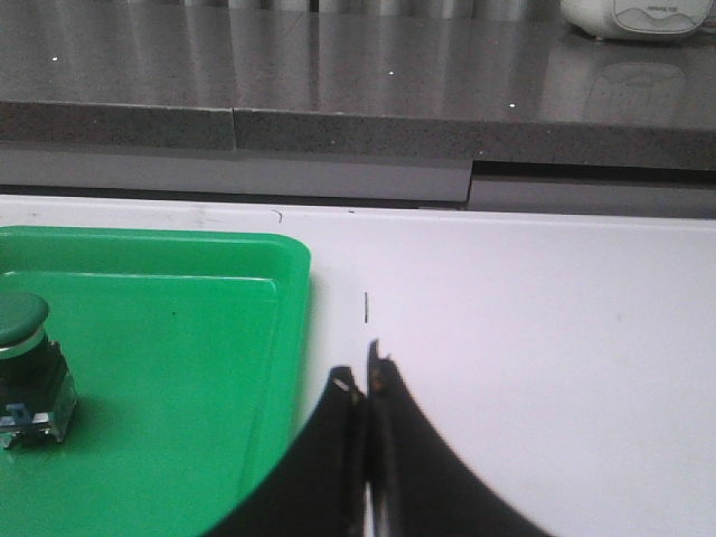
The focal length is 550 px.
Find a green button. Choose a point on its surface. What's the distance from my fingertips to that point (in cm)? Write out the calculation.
Where the fingertips would meet: at (368, 406), depth ≈ 11.7 cm
Green button: at (25, 363), depth ≈ 26.1 cm
Ahead = object depth - fingertip depth = 26.1 - 11.7 = 14.4 cm
Right of the fingertips ≈ -15.8 cm
Down from the fingertips ≈ 1.9 cm
Total distance = √(ahead² + right² + down²) = √(14.4² + (-15.8)² + 1.9²) = 21.5 cm
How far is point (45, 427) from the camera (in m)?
0.275
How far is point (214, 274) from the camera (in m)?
0.425
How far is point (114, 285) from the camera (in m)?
0.412
